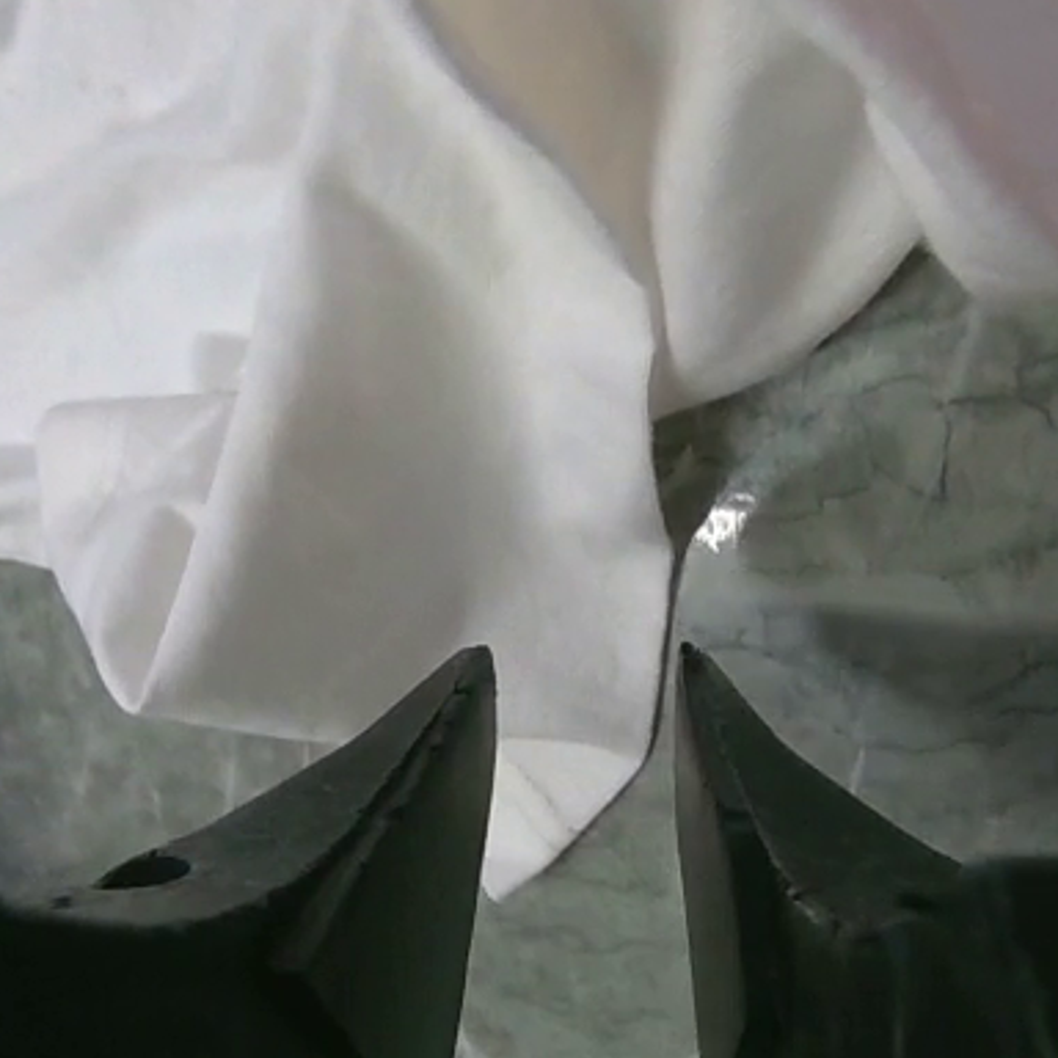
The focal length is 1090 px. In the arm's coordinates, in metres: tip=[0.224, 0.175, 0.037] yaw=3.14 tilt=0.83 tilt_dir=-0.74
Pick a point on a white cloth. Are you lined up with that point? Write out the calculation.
White cloth: at (337, 348)
Where the gripper would land if it went straight down: (698, 613)
Gap right in the image ≈ -0.037 m
Gap up in the image ≈ 0.042 m
Image right, in the arm's axes = (cos(yaw), sin(yaw)) = (cos(3.14), sin(3.14)) = (-1.000, 0.002)
Image up, in the arm's axes = (-sin(yaw), cos(yaw)) = (-0.002, -1.000)
Move = gap right × image right + gap up × image up = -0.037 × (-1.000, 0.002) + 0.042 × (-0.002, -1.000) = (0.037, -0.042) m
New position = tip + move = (0.224, 0.175) + (0.037, -0.042) = (0.261, 0.133) m
Length of the move = √(0.037² + (-0.042)²) = 0.056 m
Lined up (within 0.02 m)? 0.056 ≥ 0.02, so no
